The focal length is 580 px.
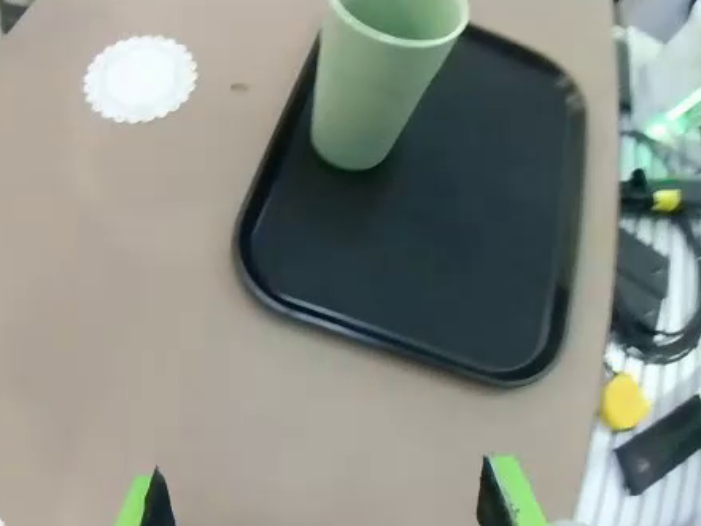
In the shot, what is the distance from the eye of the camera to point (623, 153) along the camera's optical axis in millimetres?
731

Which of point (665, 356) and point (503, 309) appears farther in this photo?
point (665, 356)

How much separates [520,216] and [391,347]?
0.551ft

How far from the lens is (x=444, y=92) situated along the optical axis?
50.4 centimetres

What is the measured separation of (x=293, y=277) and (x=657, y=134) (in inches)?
24.72

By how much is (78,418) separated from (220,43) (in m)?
0.338

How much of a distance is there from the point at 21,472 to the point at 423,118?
0.422m

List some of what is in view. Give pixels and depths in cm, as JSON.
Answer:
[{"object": "tray", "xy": [466, 243], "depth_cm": 44.9}, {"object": "bare coaster", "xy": [140, 81], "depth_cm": 45.0}]

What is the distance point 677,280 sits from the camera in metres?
0.663

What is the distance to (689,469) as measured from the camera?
0.572 metres

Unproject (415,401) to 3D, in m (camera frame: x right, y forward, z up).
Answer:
(0.047, 0.396, -0.097)

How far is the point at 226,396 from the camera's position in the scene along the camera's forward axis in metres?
0.371

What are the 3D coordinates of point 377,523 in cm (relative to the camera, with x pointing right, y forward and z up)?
(2.0, 35.9, -17.4)

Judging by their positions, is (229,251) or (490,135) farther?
(490,135)

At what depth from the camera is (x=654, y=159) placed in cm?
73.8

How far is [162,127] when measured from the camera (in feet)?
1.437

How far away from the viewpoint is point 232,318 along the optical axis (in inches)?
15.44
